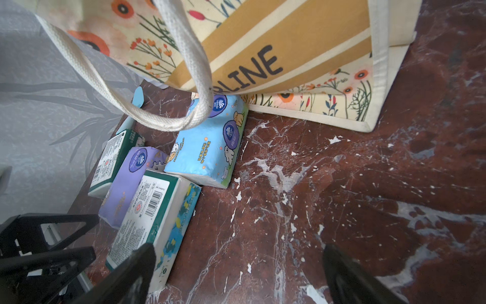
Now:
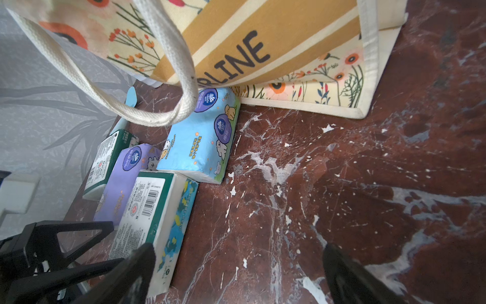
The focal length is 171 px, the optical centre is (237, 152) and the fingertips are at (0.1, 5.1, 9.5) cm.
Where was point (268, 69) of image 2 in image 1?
[279, 81]
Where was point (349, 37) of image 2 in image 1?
[360, 55]
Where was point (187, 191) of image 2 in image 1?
[189, 195]
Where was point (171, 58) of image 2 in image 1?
[193, 71]
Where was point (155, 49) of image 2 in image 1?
[172, 58]
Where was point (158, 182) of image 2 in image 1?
[163, 184]
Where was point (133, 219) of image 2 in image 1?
[137, 216]
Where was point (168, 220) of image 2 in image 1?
[169, 222]
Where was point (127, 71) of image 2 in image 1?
[142, 75]
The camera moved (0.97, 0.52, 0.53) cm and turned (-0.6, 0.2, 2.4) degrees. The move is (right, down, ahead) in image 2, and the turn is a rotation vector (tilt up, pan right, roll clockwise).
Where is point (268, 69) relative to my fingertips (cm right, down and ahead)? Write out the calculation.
Same point in image 1: (279, 81)
Lens distortion: small
Corrected for the turn = (279, 81) rotated by (0.6, -0.2, -2.4) degrees = (275, 77)
Disparity in y = 77 - 69 = 8 px, too small to triangulate
Depth ≈ 17.8 cm
Right of the camera ≈ 3.2 cm
Down from the camera ≈ -8.1 cm
Offset = (right, down, depth) - fingertips = (3.2, -8.1, 17.8) - (0.1, 5.1, 9.5) = (3.1, -13.2, 8.3) cm
Between the fingers? no
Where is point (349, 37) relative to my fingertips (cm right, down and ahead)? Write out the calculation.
Same point in image 1: (360, 55)
Lens distortion: small, but non-square pixels can throw off triangulation
Depth ≈ 14.8 cm
Right of the camera ≈ 9.7 cm
Down from the camera ≈ -9.4 cm
Offset = (right, down, depth) - fingertips = (9.7, -9.4, 14.8) - (0.1, 5.1, 9.5) = (9.6, -14.5, 5.3) cm
Between the fingers? no
